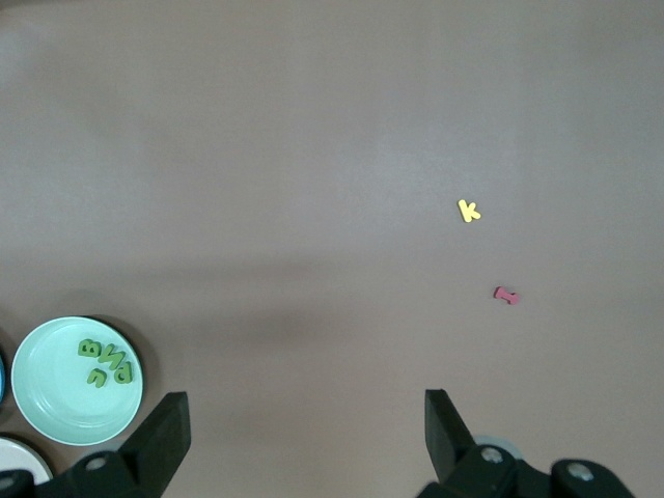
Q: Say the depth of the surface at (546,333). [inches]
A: 23.1 in
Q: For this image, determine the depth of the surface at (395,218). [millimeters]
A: 582 mm
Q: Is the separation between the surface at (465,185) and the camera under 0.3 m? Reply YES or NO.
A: NO
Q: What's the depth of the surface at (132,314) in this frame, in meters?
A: 0.611 m
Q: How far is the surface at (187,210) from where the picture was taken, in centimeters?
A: 59.4 cm
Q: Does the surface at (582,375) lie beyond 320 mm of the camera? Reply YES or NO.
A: YES
